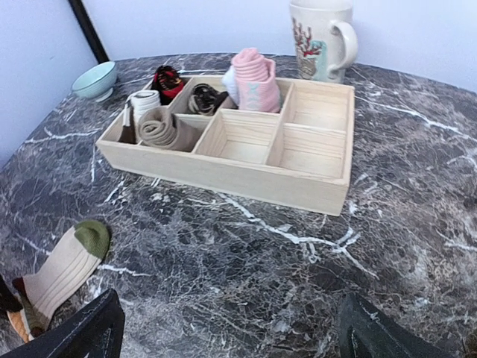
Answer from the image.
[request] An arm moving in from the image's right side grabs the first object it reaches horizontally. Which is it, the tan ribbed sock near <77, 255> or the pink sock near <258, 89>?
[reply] the pink sock
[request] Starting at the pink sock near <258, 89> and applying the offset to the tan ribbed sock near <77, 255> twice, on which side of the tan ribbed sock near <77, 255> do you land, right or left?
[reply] left
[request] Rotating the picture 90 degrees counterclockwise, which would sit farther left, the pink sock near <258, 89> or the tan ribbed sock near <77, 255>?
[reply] the pink sock
